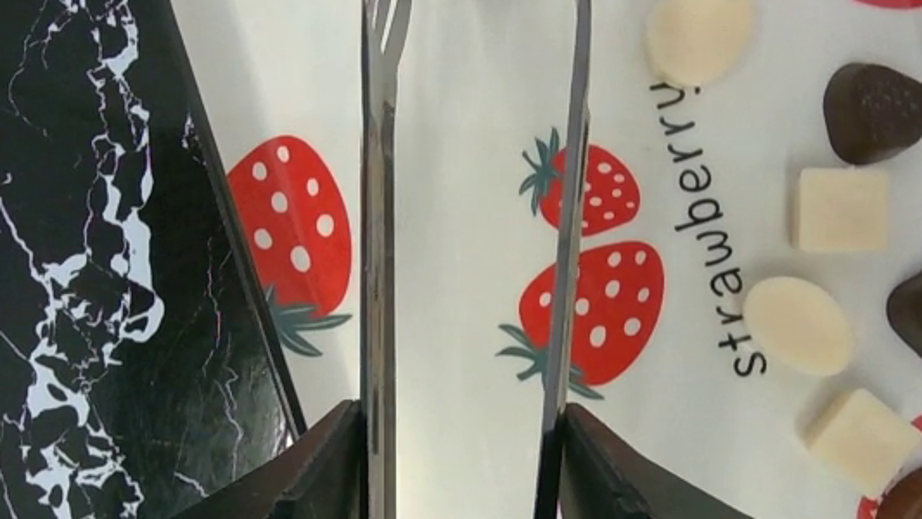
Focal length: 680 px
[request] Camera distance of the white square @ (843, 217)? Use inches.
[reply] 8in.
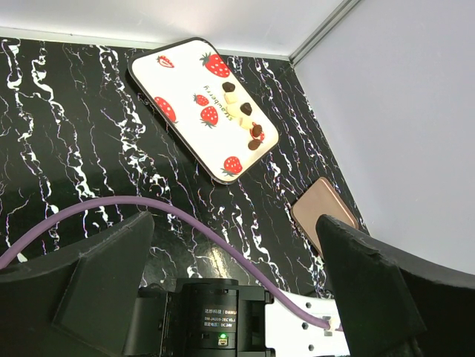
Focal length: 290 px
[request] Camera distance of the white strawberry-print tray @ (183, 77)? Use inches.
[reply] 27in.
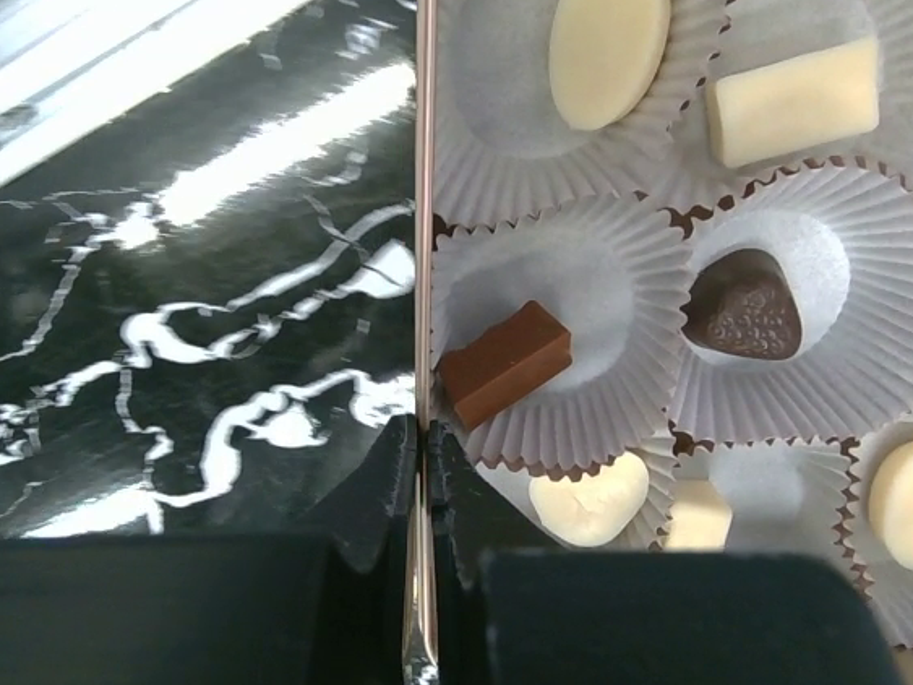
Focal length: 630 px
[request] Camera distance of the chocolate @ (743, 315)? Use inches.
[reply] 6in.
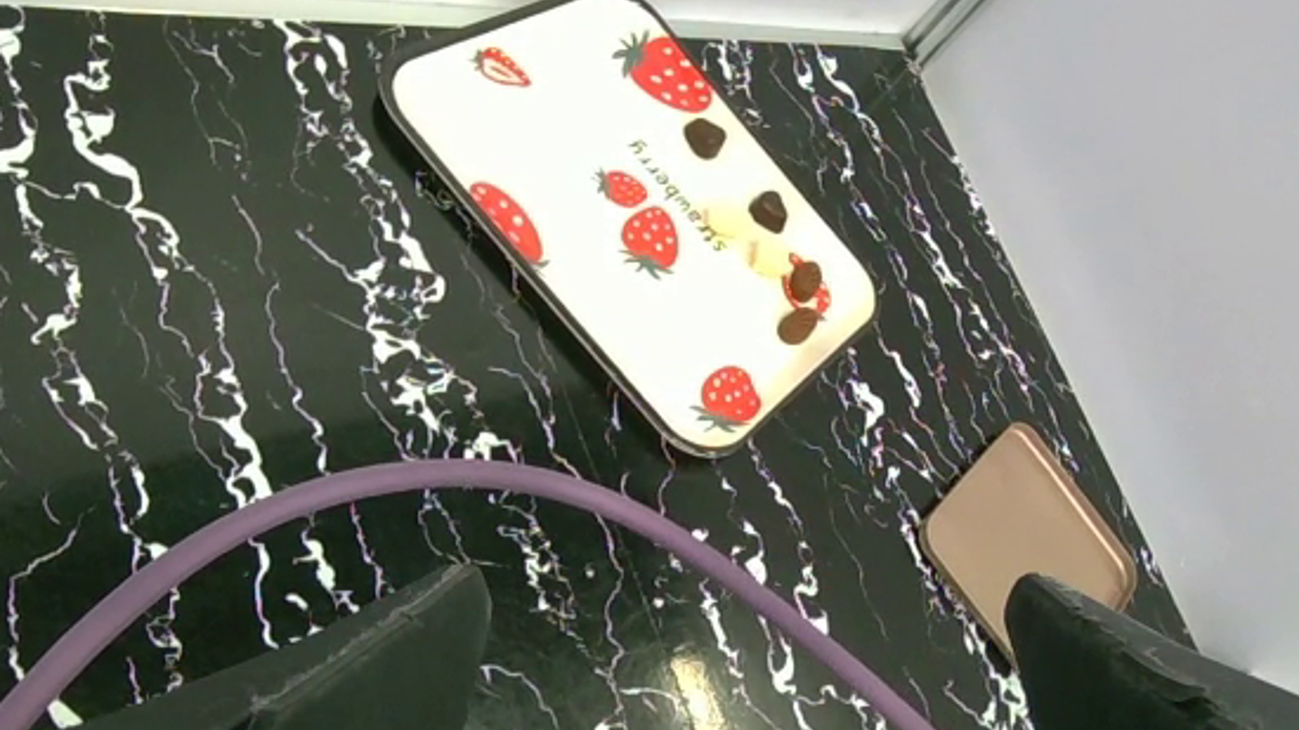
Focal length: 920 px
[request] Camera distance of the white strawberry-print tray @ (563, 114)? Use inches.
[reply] 27in.
